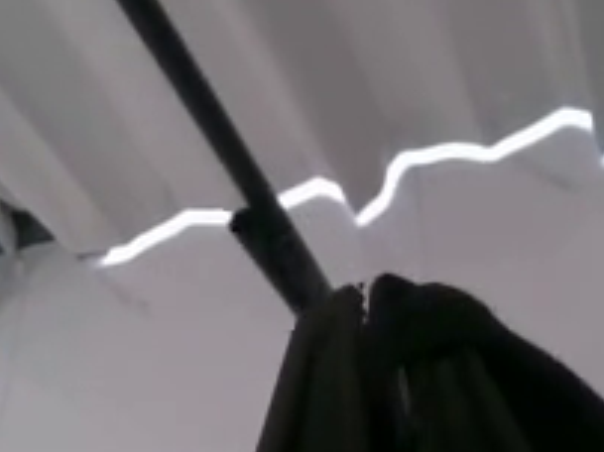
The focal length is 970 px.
Query: Can you tell how far the spot at pixel x=462, y=120 is from the camera? Roughly is fine.
Result: 162 centimetres
Query: how far is it the spot at pixel x=22, y=63 to the spot at pixel x=376, y=93
Roughly is fine.
Result: 56 centimetres
Query: Taking depth into account, what's the distance between the spot at pixel x=578, y=286 and the spot at pixel x=66, y=25? Roughly is fine.
Result: 85 centimetres
Query: Say how far the spot at pixel x=272, y=334 is from the spot at pixel x=462, y=120. Roughly is fine.
Result: 47 centimetres
